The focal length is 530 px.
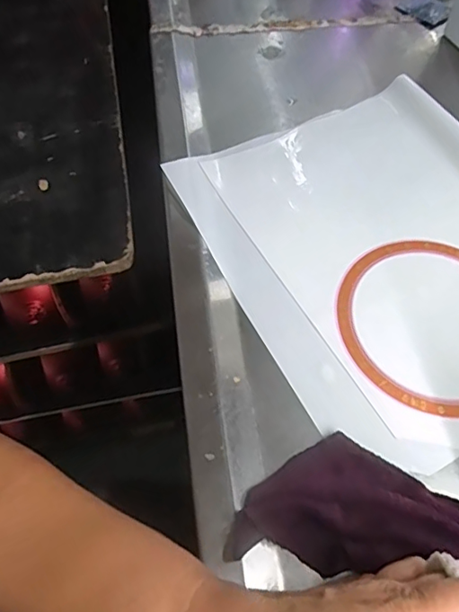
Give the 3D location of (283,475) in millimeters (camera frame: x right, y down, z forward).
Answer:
(33, 102, 333)

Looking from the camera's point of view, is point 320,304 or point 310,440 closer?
point 310,440

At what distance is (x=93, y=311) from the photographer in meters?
0.566

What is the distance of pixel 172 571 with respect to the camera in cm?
24.1

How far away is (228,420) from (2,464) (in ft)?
0.437

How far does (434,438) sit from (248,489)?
12.4 cm

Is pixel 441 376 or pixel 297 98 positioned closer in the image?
pixel 441 376

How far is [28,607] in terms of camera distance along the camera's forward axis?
25.9 centimetres

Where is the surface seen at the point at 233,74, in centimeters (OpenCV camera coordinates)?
(0.4, -24.9, 55.3)

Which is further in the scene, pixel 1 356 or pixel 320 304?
pixel 1 356

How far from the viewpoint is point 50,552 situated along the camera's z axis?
250 millimetres

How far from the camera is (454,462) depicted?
0.342 meters

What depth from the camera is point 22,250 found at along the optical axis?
47.8cm

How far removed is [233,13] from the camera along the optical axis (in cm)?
59.1

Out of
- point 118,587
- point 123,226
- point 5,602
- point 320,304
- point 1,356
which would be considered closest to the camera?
point 118,587

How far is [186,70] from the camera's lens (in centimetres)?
53.1

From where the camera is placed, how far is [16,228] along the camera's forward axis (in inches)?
19.21

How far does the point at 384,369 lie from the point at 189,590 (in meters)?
0.201

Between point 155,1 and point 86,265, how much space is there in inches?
12.25

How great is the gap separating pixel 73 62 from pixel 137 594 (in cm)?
55.7

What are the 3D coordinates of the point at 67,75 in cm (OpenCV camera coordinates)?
(-18.1, -25.9, 58.1)

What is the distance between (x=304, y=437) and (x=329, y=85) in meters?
0.450

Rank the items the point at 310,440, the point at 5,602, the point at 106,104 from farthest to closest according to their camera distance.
the point at 106,104 → the point at 310,440 → the point at 5,602
